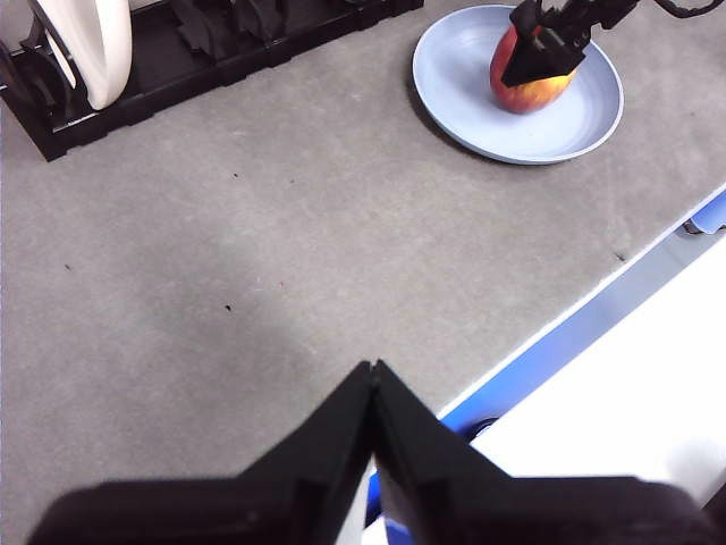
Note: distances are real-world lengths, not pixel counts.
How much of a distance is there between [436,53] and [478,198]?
0.162 m

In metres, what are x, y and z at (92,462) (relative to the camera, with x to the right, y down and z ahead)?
(-0.177, 0.120, 0.328)

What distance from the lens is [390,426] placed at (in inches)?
3.73

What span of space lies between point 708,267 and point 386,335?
295 mm

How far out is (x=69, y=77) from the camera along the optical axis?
428mm

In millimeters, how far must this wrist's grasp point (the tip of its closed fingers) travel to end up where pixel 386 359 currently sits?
254

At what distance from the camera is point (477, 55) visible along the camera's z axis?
51.6 cm

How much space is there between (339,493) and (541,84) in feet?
1.434

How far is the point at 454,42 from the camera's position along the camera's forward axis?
1.697 ft

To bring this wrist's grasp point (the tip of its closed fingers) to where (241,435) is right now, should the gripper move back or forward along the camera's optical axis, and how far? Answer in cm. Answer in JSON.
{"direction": "forward", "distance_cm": 22.0}

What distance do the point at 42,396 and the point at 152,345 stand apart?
7.4cm

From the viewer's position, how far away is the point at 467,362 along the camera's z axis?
0.379m

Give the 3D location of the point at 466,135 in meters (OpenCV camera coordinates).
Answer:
(0.086, -0.125, 0.468)

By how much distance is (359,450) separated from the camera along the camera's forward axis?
0.099 m

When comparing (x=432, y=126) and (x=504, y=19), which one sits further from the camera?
(x=504, y=19)

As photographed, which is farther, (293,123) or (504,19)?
(504,19)

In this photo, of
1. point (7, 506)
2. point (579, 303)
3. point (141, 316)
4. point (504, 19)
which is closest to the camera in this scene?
point (7, 506)

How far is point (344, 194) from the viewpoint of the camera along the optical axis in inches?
17.17

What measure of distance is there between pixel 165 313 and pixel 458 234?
0.237 meters

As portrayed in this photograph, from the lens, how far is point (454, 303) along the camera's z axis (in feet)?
1.310

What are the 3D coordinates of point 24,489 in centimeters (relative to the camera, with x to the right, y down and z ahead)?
(-21.4, 13.4, 31.7)

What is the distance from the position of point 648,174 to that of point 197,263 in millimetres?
402

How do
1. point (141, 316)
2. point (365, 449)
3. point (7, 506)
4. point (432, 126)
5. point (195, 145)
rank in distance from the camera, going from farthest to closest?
point (432, 126), point (195, 145), point (141, 316), point (7, 506), point (365, 449)

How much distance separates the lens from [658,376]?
468mm

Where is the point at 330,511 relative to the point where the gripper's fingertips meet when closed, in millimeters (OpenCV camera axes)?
(-7, 5, -47)

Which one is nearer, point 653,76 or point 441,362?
point 441,362

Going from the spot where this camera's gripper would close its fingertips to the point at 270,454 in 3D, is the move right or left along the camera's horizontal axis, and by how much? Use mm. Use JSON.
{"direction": "left", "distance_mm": 18}
